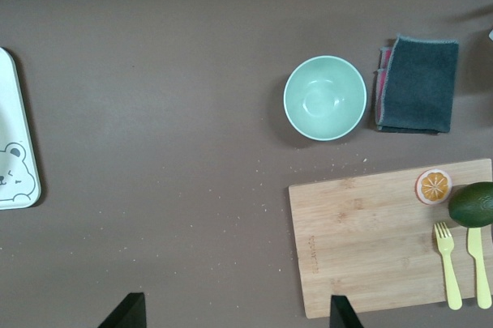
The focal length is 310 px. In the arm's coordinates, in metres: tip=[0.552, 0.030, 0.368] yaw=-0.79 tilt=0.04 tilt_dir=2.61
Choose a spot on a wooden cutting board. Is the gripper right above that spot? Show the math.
Wooden cutting board: pixel (365, 232)
Going straight down, the gripper lands at: (261, 196)
Error right in the image: about 0.174 m
Error up in the image: about -0.059 m
Image right, in the arm's axes = (cos(yaw), sin(yaw)) = (cos(-0.79), sin(-0.79)) = (0.704, -0.710)
Image up, in the arm's axes = (-sin(yaw), cos(yaw)) = (0.710, 0.704)
Move = error right * image right + error up * image up = 0.174 * (0.704, -0.710) + (-0.059) * (0.710, 0.704) = (0.081, -0.165) m
Target = tip + move = (0.552, 0.030) + (0.081, -0.165) = (0.633, -0.135) m
Length of the move = sqrt(0.081^2 + (-0.165)^2) = 0.184 m
Lined up (within 0.02 m)? 0.184 >= 0.02, so no
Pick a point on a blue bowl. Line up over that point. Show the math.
Blue bowl: pixel (325, 97)
Going straight down, the gripper lands at: (261, 196)
Error right in the image: about 0.103 m
Error up in the image: about 0.159 m
Image right, in the arm's axes = (cos(yaw), sin(yaw)) = (cos(-0.79), sin(-0.79)) = (0.704, -0.710)
Image up, in the arm's axes = (-sin(yaw), cos(yaw)) = (0.710, 0.704)
Move = error right * image right + error up * image up = 0.103 * (0.704, -0.710) + 0.159 * (0.710, 0.704) = (0.185, 0.039) m
Target = tip + move = (0.552, 0.030) + (0.185, 0.039) = (0.737, 0.069) m
Length of the move = sqrt(0.185^2 + 0.039^2) = 0.189 m
Already lined up (within 0.02 m)? 0.189 >= 0.02, so no
